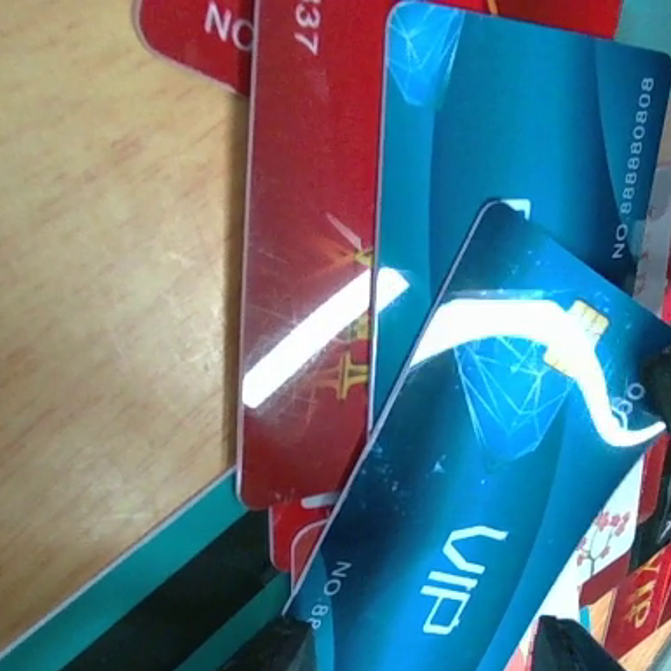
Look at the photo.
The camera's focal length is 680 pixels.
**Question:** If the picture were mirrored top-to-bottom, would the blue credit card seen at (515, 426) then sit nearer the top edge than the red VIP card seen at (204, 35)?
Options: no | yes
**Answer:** yes

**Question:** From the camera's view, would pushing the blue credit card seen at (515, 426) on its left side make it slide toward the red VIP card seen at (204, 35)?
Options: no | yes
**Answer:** no

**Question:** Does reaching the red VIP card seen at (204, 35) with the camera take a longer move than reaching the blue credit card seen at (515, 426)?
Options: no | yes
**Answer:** no

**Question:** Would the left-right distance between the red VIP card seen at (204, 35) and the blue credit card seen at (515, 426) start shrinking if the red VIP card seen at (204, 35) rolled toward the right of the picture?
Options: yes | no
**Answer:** yes

